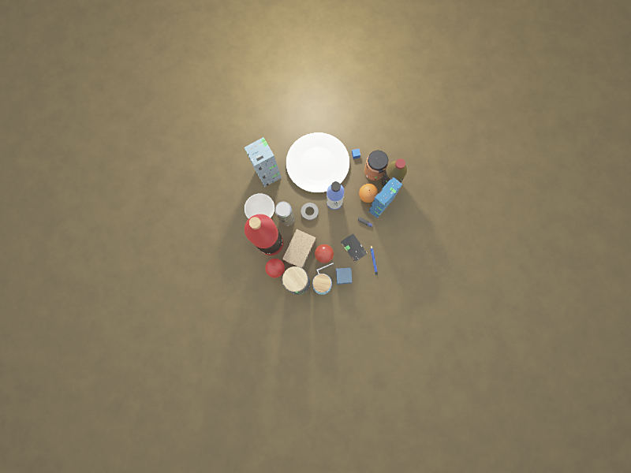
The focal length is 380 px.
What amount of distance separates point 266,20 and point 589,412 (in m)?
1.780

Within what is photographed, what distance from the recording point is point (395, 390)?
1.211 m

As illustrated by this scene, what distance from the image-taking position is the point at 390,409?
1.200 m

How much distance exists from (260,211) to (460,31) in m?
1.034

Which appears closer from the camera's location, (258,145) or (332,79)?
(258,145)

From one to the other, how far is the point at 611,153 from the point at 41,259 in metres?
2.048

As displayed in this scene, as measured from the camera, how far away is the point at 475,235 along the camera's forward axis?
130.2cm

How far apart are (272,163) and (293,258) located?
12.53 inches

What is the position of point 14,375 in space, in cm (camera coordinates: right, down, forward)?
(-99.4, 46.0, 124.9)

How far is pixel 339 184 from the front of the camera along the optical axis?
1.163 meters

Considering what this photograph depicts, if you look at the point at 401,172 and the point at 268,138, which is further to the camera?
the point at 268,138

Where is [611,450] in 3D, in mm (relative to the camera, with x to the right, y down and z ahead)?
(909, 657, 1162)

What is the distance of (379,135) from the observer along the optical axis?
1.382 metres

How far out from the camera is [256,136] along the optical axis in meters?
1.393

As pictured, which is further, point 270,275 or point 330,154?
point 330,154

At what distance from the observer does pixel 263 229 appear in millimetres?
1041

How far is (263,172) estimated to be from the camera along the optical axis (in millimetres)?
1231
